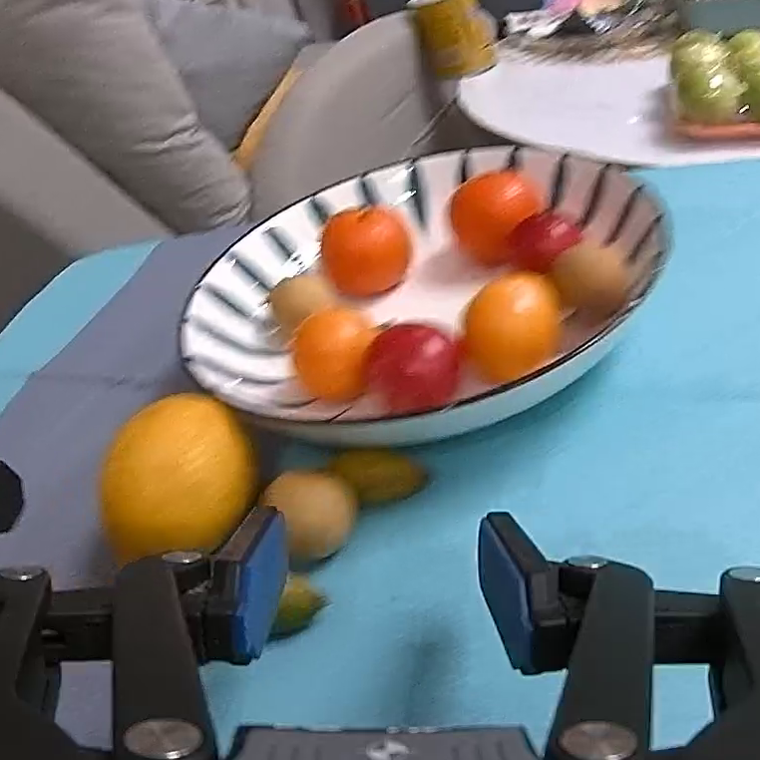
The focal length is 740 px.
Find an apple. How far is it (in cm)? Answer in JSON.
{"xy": [414, 362], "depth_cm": 22.2}
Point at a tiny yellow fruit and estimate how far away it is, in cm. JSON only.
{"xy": [381, 475], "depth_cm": 21.4}
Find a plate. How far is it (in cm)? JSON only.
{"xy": [231, 344], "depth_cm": 27.8}
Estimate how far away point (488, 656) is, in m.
0.169
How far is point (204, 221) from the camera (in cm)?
67.1
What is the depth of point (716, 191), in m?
0.313
